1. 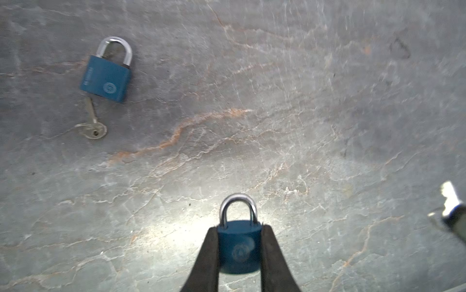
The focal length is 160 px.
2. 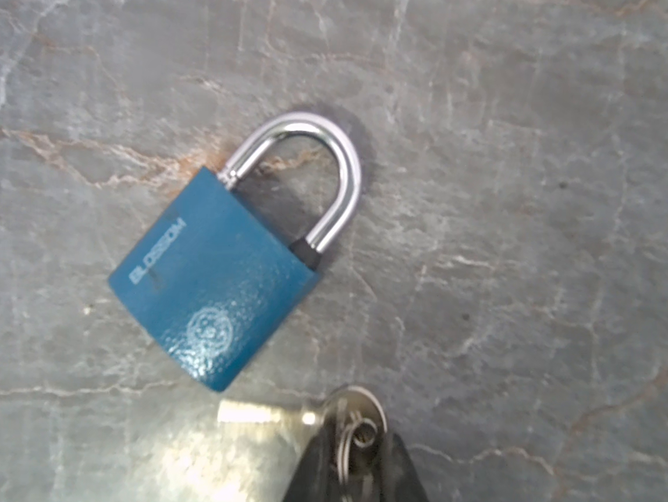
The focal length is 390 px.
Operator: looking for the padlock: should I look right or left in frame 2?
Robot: Left.
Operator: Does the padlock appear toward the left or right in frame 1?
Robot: Left.
